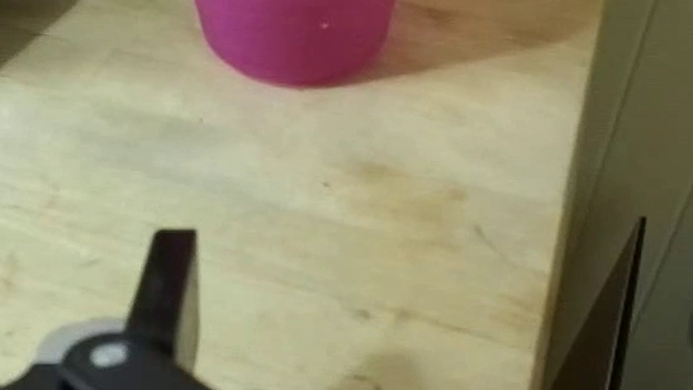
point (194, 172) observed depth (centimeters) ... 24.5
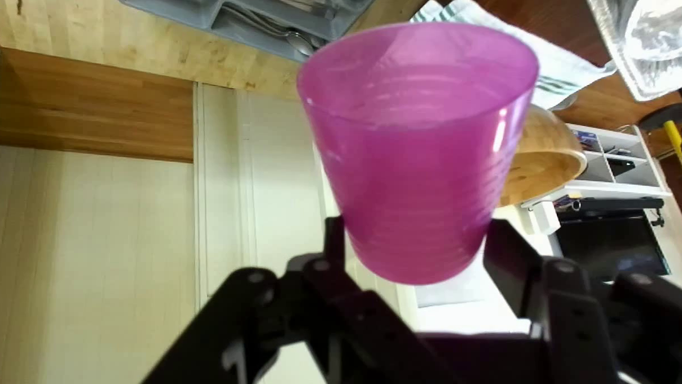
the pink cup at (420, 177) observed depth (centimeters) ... 11.6
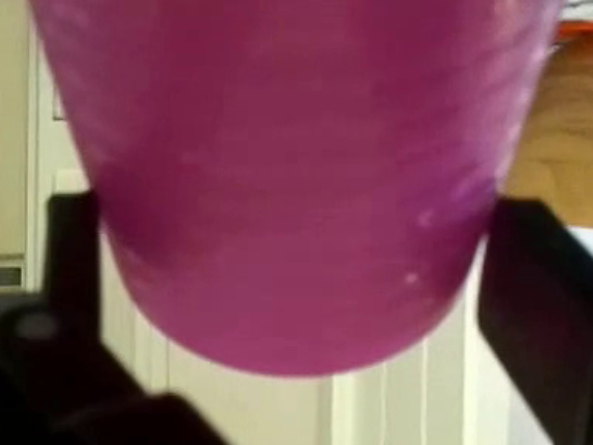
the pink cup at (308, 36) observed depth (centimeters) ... 11.3
